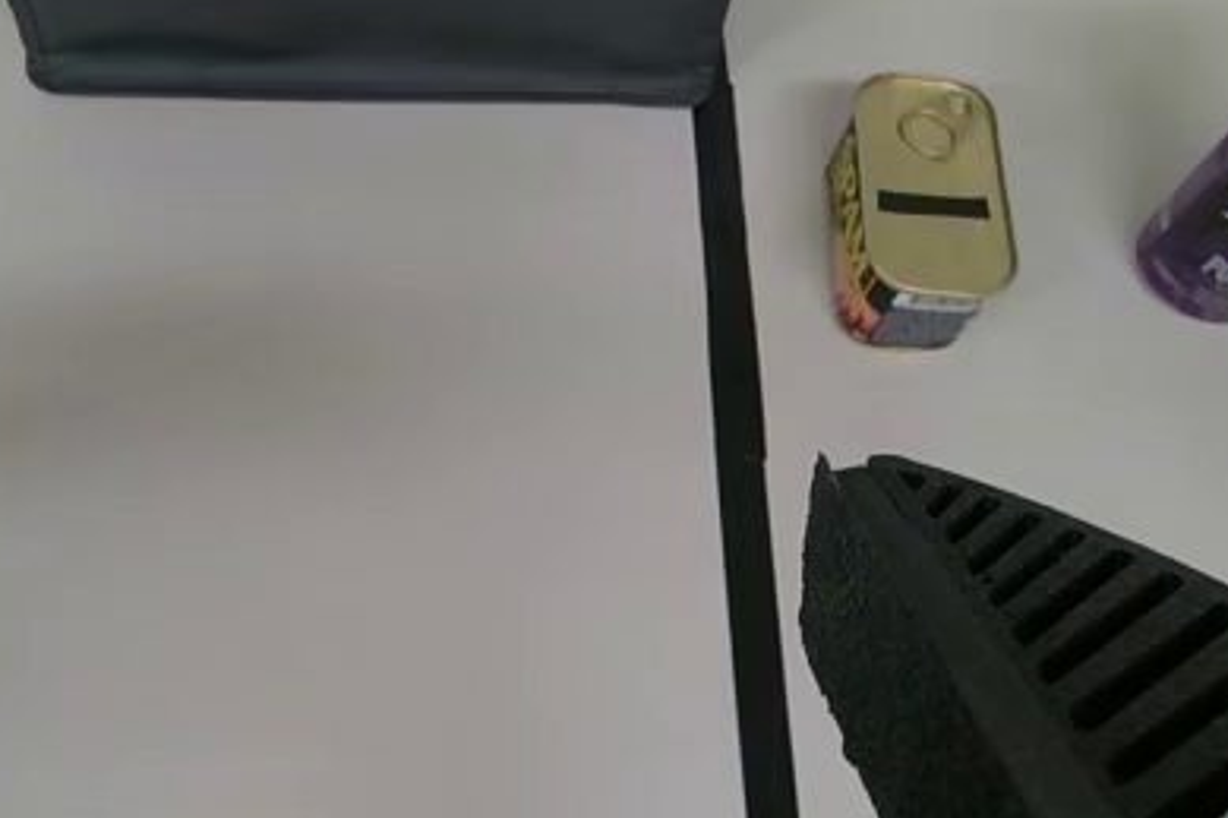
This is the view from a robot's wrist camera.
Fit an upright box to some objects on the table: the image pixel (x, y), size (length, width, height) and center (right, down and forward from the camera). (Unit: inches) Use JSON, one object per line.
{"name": "small gold tin can", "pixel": [923, 232], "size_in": [4.1, 2.5, 1.9], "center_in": [4.5, -2.9, 20.1]}

